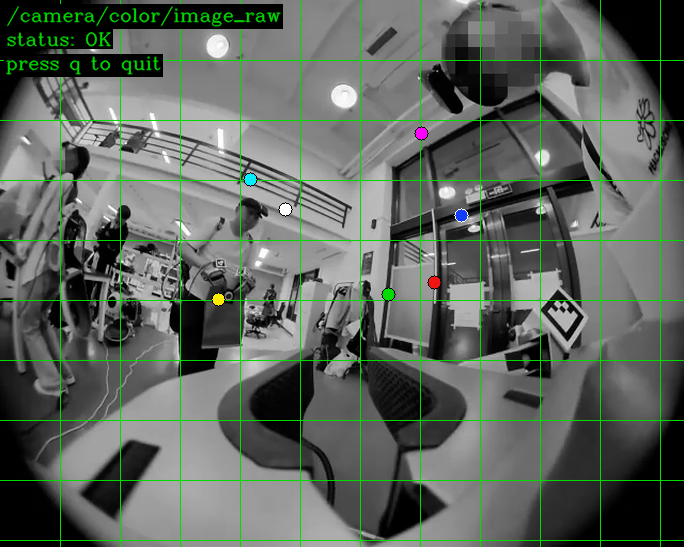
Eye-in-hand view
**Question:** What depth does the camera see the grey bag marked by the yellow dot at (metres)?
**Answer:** 0.89 meters

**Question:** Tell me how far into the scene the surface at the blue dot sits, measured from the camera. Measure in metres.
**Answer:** 2.01 meters

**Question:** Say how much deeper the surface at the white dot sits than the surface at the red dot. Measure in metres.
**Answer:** 0.93 meters

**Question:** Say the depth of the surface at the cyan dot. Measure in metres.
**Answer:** 2.92 meters

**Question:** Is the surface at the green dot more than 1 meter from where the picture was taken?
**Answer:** yes

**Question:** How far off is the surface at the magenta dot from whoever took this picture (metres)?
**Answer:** 2.58 meters

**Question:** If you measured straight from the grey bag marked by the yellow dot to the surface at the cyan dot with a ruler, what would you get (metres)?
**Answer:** 3.15 meters

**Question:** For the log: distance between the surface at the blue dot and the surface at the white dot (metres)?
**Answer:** 3.14 meters

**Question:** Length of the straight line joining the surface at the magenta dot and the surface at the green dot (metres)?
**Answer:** 3.45 meters

